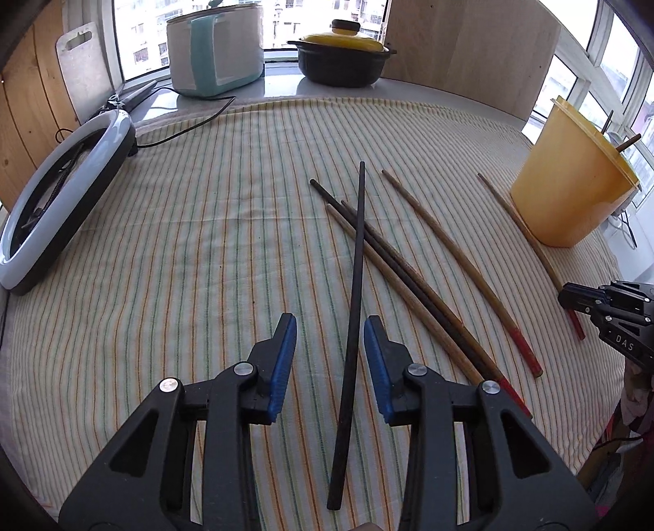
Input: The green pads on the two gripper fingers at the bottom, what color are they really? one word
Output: Blue
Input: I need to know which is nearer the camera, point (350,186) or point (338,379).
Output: point (338,379)
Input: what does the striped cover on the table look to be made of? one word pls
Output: Fabric
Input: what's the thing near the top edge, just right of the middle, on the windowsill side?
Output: It's a small black pot with a yellow lid.
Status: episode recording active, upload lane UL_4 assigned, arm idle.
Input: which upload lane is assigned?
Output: Lane UL_4
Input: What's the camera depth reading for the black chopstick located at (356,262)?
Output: 157 millimetres
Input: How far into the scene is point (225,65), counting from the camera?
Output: 261 millimetres
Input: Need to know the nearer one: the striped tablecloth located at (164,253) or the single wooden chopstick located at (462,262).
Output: the striped tablecloth
